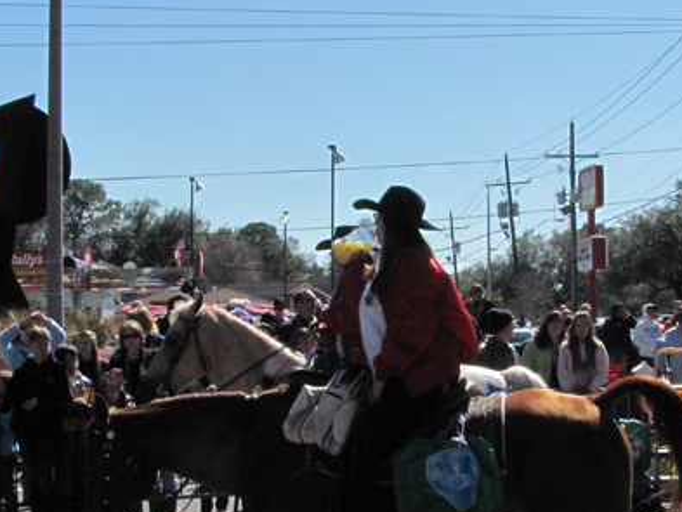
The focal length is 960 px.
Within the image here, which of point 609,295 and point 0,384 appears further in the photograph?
point 609,295

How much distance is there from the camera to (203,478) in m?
5.30

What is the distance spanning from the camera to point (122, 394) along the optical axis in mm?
10719

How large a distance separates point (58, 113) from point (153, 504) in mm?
6923

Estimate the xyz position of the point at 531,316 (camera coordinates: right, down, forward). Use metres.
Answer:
(13.98, 4.46, 69.44)

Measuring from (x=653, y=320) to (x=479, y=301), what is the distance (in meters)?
4.23

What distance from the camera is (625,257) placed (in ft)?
204

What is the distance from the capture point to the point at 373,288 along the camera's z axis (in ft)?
16.5

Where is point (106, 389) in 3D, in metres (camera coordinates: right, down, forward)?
(-2.56, 1.48, 10.82)

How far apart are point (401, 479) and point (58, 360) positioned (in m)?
6.16

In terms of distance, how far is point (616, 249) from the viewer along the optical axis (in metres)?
63.9

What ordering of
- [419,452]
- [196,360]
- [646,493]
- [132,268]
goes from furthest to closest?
[132,268] → [646,493] → [196,360] → [419,452]

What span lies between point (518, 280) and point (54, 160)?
57.6m

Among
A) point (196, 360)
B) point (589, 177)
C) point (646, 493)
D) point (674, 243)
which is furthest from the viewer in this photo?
point (674, 243)

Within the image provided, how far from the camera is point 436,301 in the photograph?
190 inches

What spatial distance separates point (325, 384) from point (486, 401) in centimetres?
91

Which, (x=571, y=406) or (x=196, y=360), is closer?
(x=571, y=406)

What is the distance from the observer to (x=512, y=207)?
61.6 meters

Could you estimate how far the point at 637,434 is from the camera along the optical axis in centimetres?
899

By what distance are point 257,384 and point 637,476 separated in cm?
434

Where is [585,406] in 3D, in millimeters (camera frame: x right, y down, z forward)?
(1299, 802, 4991)

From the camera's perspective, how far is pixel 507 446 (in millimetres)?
4915
